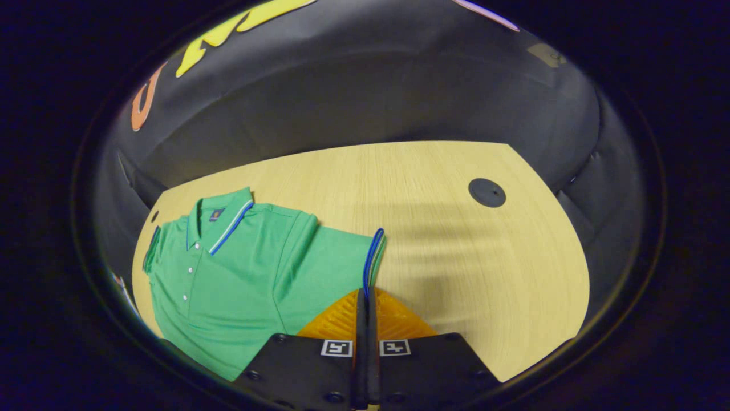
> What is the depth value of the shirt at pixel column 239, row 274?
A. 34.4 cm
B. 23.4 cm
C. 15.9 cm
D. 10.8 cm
C
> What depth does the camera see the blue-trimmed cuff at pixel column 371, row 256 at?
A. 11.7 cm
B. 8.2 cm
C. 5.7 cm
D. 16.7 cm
D
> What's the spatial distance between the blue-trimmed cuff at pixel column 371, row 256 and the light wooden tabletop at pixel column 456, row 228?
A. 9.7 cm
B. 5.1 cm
A
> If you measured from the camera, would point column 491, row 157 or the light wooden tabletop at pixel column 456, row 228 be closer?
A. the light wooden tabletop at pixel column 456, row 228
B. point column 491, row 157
A
